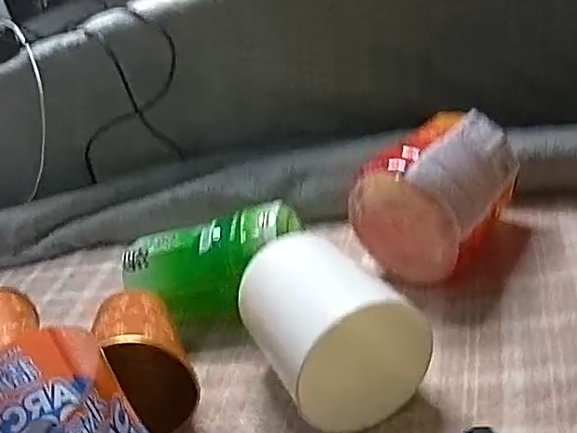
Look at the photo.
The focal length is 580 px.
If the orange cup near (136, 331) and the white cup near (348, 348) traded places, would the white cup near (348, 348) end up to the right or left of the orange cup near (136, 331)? left
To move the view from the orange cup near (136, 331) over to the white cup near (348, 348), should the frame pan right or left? right
